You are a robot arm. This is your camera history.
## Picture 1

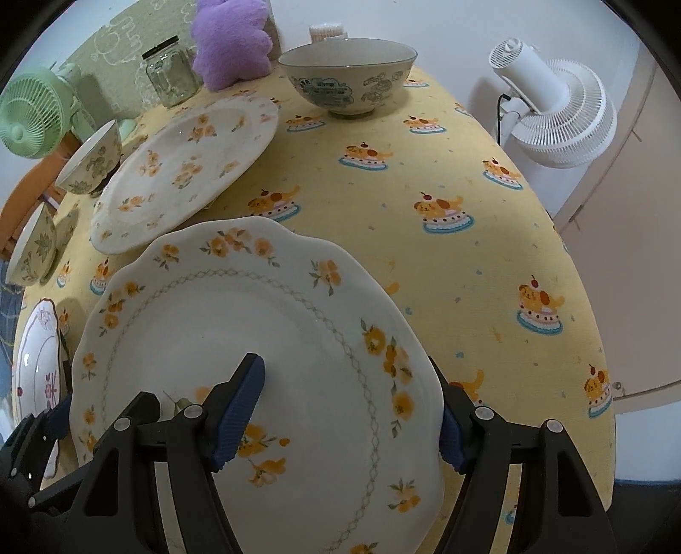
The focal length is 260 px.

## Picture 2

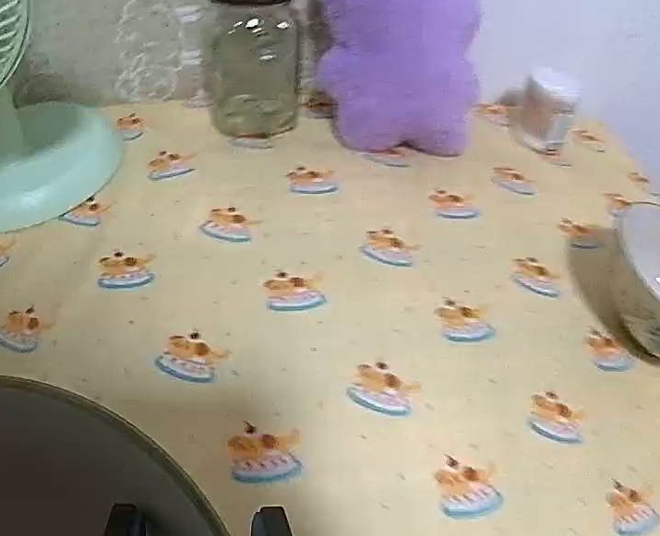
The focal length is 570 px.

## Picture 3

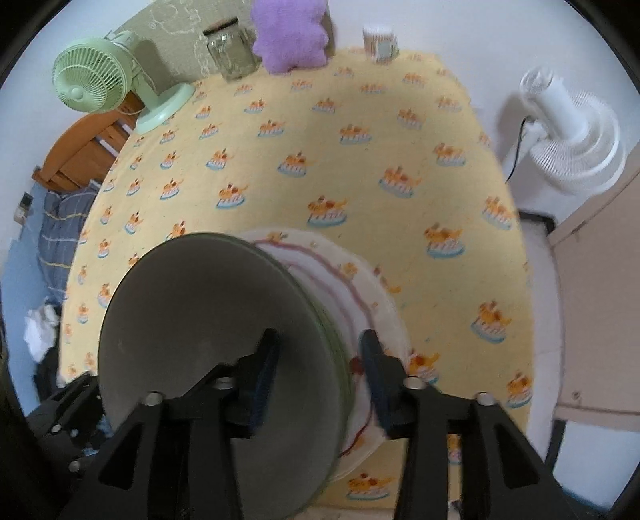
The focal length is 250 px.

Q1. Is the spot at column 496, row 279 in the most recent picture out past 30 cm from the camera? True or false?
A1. False

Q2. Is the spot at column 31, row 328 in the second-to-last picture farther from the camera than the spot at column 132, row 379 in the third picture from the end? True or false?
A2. True

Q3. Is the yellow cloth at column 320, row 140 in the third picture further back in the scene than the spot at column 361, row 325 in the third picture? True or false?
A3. True

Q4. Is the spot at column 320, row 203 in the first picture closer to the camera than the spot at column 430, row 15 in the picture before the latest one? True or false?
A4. True

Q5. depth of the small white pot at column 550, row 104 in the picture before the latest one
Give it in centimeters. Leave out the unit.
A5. 49.8

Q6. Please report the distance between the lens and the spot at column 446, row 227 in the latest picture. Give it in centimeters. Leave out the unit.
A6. 20.9

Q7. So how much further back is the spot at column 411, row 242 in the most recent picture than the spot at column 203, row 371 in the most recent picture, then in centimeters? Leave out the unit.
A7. 8.5

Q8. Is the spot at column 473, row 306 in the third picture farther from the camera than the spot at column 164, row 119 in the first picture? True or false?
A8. False

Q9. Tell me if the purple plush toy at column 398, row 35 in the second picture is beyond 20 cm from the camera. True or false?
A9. True

